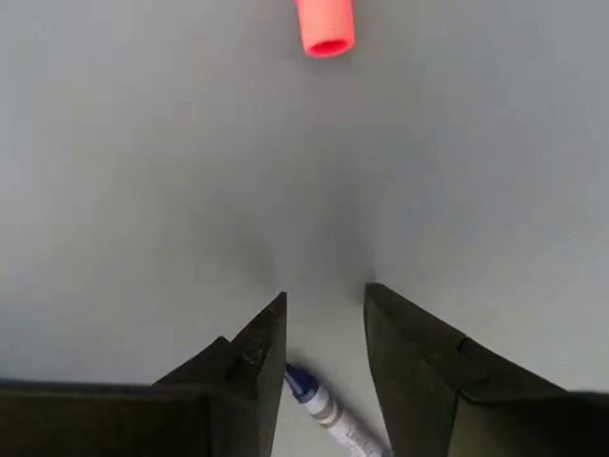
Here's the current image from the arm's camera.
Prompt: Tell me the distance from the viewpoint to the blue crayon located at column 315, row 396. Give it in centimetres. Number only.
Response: 12.5

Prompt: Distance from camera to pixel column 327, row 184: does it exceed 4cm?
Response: yes

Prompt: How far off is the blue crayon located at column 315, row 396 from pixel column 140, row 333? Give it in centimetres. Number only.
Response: 5.6

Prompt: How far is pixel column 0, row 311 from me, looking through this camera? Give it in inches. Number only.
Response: 4.6

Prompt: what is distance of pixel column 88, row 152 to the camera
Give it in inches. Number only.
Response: 3.9

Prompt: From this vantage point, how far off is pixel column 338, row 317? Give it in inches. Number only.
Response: 4.6

